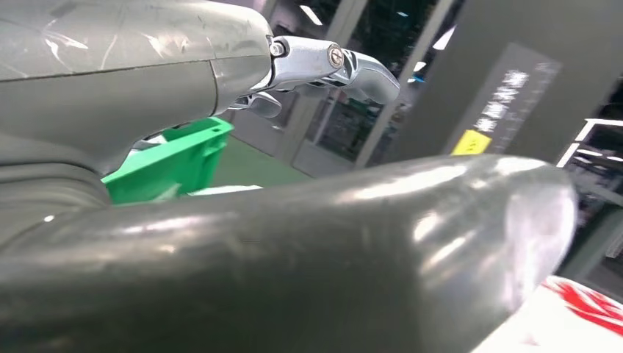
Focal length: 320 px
(1) I'm wondering how far the spot at pixel (451, 151) is from the spot at pixel (409, 154). Give it in cm.
Solution: Looks like 4.1 cm.
(2) depth of the spot at pixel (451, 151)
Give it in cm.
Solution: Approximately 32.0 cm.
(3) From the camera, how far is the spot at pixel (409, 154)? Give it in cm.
Solution: It's 33.2 cm away.
